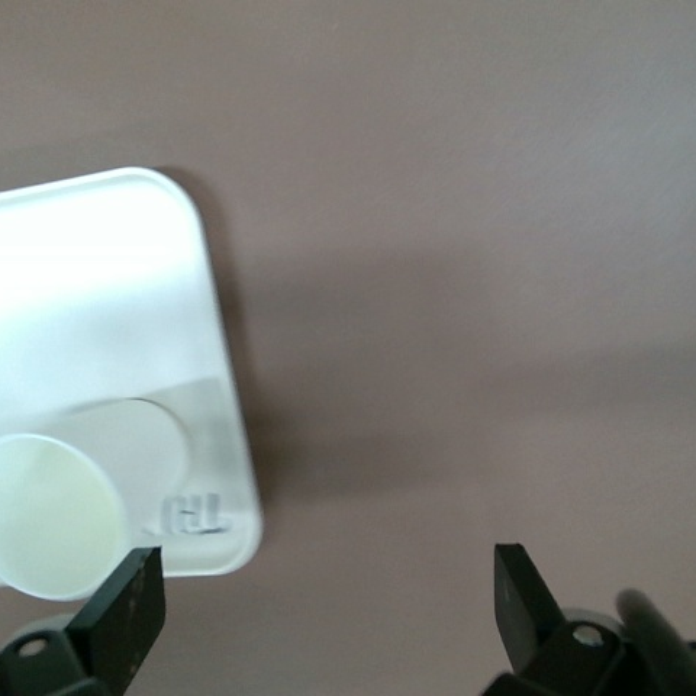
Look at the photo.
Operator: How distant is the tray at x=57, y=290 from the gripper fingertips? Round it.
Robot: 0.22 metres
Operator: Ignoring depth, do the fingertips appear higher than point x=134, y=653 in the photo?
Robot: yes
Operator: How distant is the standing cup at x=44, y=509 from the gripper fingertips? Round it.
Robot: 0.15 metres
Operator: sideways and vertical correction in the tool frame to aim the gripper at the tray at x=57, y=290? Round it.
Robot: left: 0.15 metres, up: 0.08 metres
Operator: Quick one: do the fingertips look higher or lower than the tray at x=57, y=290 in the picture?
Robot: lower
